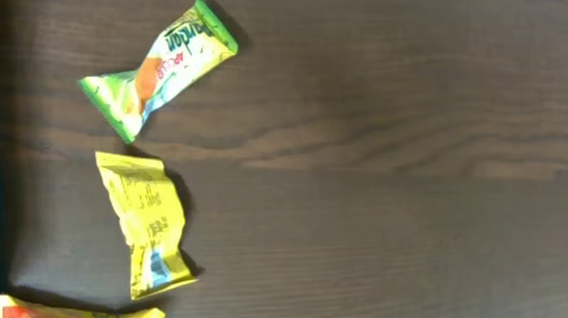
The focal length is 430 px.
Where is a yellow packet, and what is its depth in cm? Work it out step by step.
Pixel: (137, 183)
Edge pixels: (132, 157), (166, 290)
Span in pixels = √((166 - 132)² + (290 - 157)²) = 137 px
Real span ≈ 10.6 cm
Depth = focal length × real span / span in pixels = 430 × 10.6 / 137 = 33.3 cm
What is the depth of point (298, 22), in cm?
38.6
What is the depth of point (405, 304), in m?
0.387
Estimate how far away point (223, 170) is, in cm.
36.0
